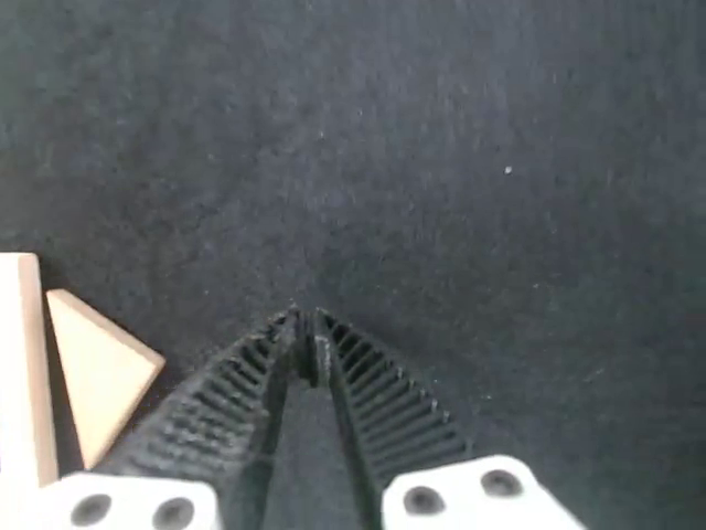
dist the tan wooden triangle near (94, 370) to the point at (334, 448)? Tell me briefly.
The distance is about 6.9 cm.
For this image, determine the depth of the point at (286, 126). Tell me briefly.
The point at (286, 126) sits about 13.4 cm away.
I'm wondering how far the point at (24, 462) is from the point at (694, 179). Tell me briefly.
Somewhere around 19.4 cm.
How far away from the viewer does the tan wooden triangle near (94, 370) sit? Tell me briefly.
About 13.5 cm from the camera.
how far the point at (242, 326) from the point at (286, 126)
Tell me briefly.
Around 5.6 cm, point to point.
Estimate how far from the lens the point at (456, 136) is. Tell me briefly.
Approximately 13.3 cm.
